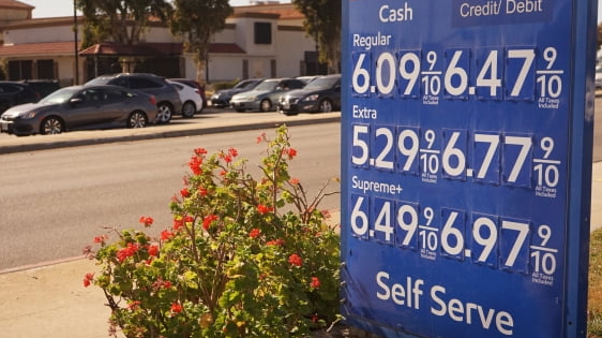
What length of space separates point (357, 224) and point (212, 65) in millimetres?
62786

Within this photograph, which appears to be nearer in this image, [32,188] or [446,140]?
[446,140]

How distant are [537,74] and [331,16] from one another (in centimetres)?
5828

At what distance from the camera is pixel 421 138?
4737mm

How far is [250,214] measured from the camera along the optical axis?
18.0ft

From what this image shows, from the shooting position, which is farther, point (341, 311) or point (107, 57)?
point (107, 57)

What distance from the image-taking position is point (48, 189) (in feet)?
44.7

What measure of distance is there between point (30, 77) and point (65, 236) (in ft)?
197

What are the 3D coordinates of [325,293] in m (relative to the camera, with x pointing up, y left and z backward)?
(-0.78, -0.15, -5.64)

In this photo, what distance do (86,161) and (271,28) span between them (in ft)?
180

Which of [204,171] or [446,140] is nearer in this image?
[446,140]

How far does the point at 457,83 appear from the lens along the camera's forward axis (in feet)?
14.9

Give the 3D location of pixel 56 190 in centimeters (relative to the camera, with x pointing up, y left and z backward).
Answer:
(-32, 370, -1347)

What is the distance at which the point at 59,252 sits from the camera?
362 inches

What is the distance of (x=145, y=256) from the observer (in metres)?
5.05

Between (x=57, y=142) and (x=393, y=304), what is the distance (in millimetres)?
16816

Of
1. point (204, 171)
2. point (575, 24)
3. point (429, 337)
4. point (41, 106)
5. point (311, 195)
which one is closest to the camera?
point (575, 24)

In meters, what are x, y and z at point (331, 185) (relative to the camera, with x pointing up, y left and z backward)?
(-0.25, -0.47, -13.87)

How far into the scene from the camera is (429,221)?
474 cm

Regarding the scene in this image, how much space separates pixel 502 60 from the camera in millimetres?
4290

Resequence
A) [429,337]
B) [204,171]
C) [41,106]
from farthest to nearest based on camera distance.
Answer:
[41,106], [204,171], [429,337]

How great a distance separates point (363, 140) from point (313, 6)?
57567mm

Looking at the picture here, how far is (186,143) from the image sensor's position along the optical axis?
2106 cm
